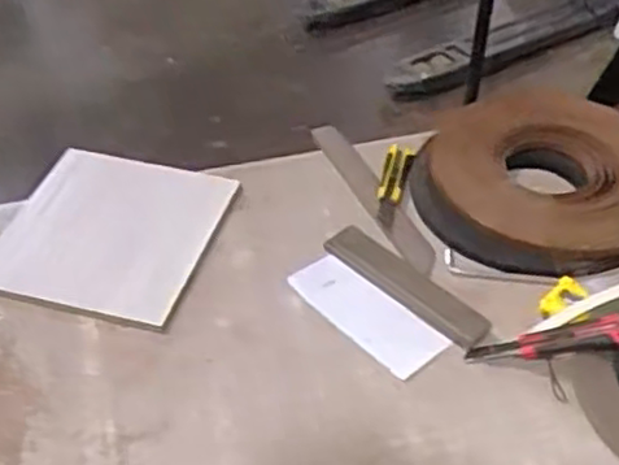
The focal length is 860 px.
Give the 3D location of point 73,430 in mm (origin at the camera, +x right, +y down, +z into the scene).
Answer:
(-258, 216, 945)

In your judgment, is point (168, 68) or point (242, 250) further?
point (168, 68)

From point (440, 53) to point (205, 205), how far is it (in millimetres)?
1847

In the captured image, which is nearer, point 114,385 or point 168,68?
point 114,385

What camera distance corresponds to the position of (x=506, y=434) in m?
0.946

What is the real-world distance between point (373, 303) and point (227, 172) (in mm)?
306

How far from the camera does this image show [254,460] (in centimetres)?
92.3

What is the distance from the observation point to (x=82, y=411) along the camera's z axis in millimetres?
963

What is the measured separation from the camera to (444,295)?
108.5 cm

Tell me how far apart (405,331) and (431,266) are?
0.111m

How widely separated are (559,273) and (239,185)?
45.2 cm

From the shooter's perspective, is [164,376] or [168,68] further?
[168,68]

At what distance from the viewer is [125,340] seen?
3.399 feet

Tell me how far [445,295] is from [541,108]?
0.408 m

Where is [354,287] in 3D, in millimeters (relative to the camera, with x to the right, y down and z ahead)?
(58, 70, 1095)

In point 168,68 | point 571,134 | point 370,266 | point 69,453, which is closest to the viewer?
point 69,453

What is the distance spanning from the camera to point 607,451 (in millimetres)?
902

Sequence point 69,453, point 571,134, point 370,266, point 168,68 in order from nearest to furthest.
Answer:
point 69,453
point 370,266
point 571,134
point 168,68

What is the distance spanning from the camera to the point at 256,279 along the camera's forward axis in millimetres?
1094

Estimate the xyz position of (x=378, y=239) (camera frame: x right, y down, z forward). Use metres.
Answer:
(0.092, 0.010, 1.150)

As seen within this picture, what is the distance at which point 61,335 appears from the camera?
40.72 inches

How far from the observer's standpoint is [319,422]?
964mm

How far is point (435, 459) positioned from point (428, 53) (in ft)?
7.042
